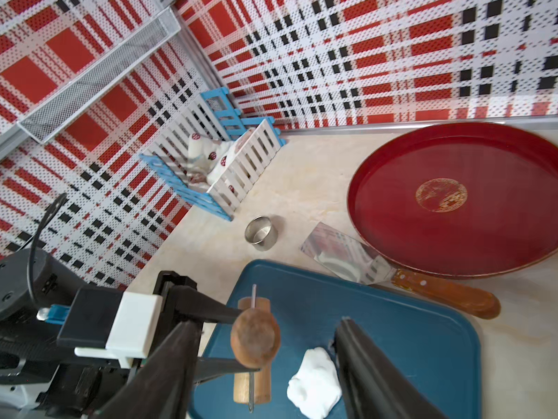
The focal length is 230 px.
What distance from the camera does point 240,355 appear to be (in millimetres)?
125

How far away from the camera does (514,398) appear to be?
261 mm

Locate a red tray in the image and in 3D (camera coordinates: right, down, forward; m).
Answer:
(378, 232), at (0.175, 0.037, 0.432)

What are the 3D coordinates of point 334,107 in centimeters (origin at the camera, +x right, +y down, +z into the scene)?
(15.7, -27.5, 69.1)

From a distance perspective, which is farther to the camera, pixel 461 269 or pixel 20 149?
pixel 20 149

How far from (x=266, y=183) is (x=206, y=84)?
0.438 meters

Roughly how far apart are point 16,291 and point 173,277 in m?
0.113

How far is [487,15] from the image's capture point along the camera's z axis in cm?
40.0

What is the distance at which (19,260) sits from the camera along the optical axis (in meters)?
0.183

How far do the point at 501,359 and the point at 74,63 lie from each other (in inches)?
36.72

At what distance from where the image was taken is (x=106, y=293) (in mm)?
141

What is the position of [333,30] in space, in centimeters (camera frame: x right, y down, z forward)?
(11.8, -37.2, 52.8)

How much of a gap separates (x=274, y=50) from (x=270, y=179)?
0.326 m

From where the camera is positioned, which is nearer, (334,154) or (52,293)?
(52,293)

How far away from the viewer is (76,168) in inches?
23.04

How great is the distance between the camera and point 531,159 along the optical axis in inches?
15.51

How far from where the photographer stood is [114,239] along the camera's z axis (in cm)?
67.8

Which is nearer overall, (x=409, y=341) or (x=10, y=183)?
(x=409, y=341)

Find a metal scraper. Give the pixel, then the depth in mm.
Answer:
(342, 253), 439 mm
